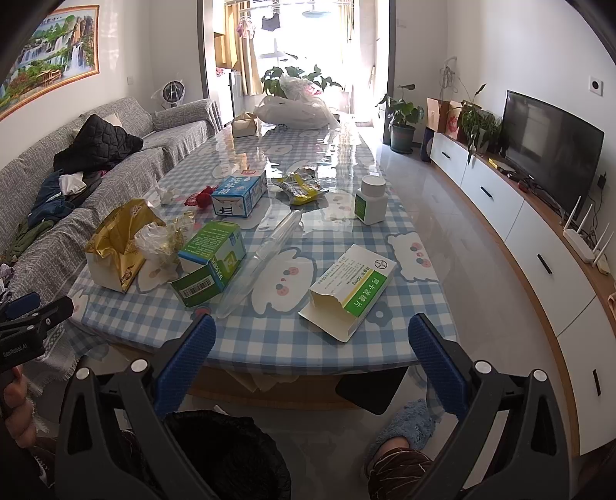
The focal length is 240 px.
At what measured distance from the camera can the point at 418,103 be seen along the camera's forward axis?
5.893 ft

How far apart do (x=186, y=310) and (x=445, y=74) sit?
256.6cm

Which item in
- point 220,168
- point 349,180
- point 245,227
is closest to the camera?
point 245,227

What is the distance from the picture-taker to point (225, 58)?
2.601 m

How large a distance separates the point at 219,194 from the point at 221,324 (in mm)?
222

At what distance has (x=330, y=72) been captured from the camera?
2616mm

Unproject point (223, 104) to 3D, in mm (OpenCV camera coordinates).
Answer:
(-1134, -1841, 2404)

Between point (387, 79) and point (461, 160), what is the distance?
1.167m

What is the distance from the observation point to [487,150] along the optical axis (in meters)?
1.130

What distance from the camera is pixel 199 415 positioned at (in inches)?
12.21

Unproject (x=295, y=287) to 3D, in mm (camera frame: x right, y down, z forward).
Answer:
(-22, 43, 277)

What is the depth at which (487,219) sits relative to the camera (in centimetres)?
109.6

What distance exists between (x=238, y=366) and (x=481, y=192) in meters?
1.487

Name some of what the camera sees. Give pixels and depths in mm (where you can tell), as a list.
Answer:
- white pill bottle [370,202]: 338 mm
- television [550,154]
- opened green-striped medicine box [352,292]: 239 mm
- yellow snack packet [300,188]: 436 mm
- clear plastic tube [261,261]

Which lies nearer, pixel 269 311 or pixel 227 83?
pixel 269 311

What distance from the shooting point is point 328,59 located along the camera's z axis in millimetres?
2492

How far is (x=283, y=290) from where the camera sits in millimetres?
274

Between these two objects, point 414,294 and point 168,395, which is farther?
point 414,294
